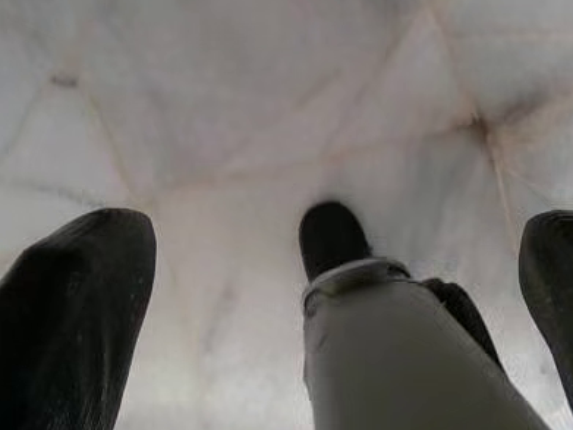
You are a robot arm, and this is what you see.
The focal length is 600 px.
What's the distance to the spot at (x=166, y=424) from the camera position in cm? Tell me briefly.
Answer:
Roughly 70.0 centimeters.
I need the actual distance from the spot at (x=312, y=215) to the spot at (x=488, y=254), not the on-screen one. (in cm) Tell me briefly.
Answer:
Straight line: 19.4 centimeters.
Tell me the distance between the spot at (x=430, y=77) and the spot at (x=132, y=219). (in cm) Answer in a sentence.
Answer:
I'd say 58.6 centimeters.
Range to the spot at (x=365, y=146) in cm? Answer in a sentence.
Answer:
The camera is 65.0 centimeters from the spot at (x=365, y=146).
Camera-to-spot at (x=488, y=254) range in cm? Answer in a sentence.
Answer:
I'd say 63.9 centimeters.
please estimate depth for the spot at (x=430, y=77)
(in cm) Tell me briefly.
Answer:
63.8 centimeters or so.
